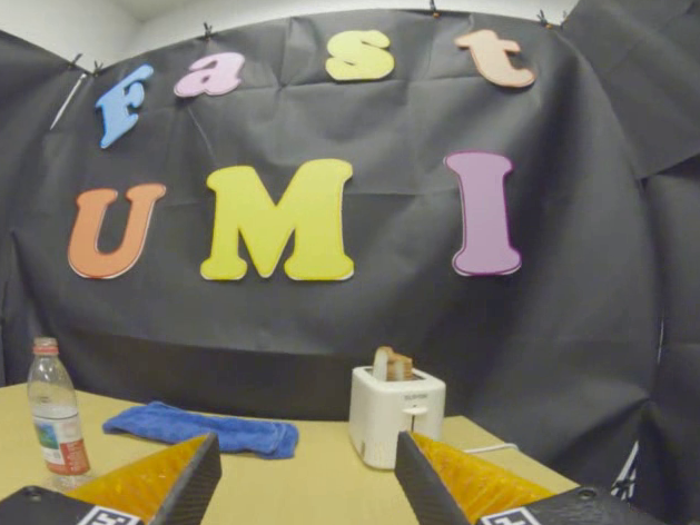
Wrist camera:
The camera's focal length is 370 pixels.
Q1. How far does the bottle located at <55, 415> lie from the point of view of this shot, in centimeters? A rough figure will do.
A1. Approx. 25 centimeters

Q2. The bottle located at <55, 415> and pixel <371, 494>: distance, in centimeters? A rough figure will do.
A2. Approx. 42 centimeters

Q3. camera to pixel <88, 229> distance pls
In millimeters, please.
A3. Approx. 806 millimeters

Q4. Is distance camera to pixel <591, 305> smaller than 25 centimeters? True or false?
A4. False

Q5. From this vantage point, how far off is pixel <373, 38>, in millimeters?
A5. Approx. 887 millimeters

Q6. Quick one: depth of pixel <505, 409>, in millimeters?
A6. Approx. 639 millimeters

